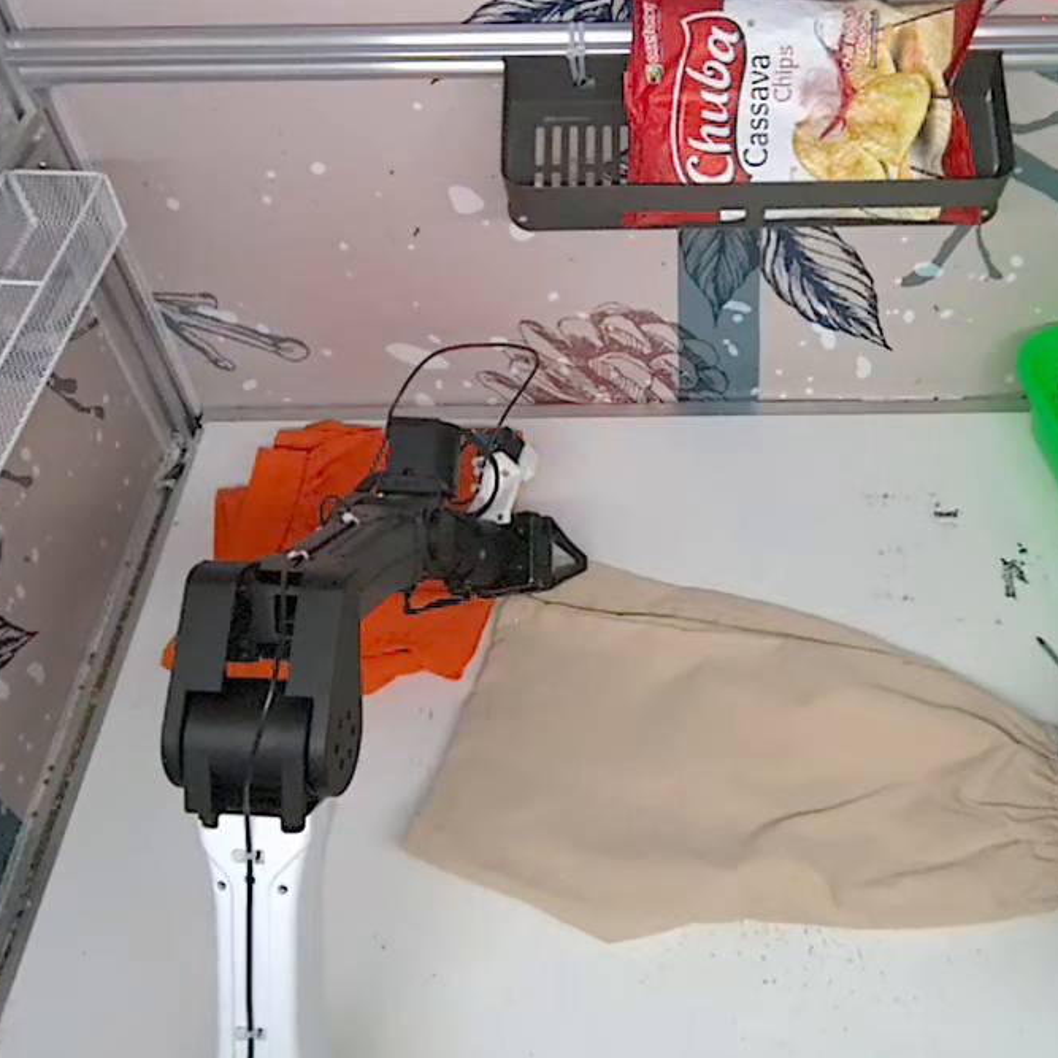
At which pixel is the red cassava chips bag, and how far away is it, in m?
(719, 86), 0.889 m
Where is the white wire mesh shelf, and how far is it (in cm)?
(26, 257), 92.0 cm
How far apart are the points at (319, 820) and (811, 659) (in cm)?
49.0
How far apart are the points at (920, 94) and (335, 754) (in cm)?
63.7
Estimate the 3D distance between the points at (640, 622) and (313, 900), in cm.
44.3
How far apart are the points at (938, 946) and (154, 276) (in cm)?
94.9
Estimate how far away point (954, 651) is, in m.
1.05
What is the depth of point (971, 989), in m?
0.85
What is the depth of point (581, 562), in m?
1.05
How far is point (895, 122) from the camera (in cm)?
88.9
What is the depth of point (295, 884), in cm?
62.8
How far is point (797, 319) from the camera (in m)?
1.20
